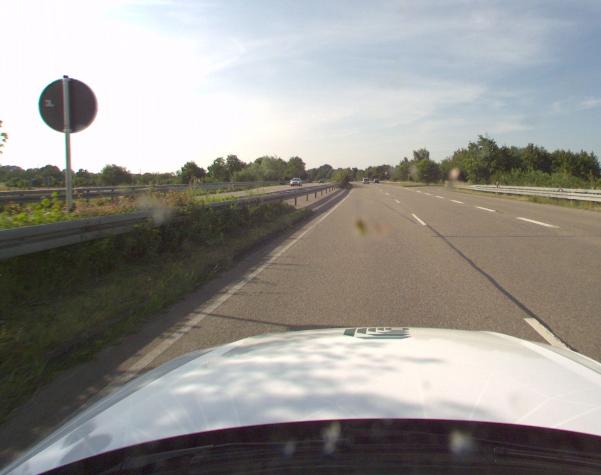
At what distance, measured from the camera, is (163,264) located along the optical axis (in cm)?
710

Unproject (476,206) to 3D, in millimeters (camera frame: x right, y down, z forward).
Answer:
(8871, -1441, 18805)

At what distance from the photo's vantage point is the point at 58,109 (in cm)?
600

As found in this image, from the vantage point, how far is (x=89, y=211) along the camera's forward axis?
250 inches

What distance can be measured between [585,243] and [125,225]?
29.7 ft

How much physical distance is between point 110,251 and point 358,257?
4004 millimetres

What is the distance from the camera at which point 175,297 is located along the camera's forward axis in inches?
224

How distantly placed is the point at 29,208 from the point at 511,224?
37.9 feet

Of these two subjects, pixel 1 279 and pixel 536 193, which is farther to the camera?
pixel 536 193

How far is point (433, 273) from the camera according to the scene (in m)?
6.23

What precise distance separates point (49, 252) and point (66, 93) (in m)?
2.14

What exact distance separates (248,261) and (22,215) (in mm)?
3535

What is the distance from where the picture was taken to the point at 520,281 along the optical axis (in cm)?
541

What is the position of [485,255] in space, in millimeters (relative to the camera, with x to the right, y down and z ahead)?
(3606, 367, 7362)

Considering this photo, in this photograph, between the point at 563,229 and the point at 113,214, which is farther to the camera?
the point at 563,229

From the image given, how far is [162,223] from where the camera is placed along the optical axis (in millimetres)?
7707

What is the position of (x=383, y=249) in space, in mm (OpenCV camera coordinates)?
(1826, 249, 8510)

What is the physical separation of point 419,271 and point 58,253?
4.93 metres

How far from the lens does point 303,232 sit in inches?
465

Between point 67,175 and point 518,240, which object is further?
point 518,240

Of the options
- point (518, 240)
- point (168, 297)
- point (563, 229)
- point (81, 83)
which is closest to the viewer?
point (168, 297)

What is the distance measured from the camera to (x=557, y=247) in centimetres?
782

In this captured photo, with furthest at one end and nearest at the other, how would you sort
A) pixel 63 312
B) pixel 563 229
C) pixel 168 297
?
pixel 563 229
pixel 168 297
pixel 63 312
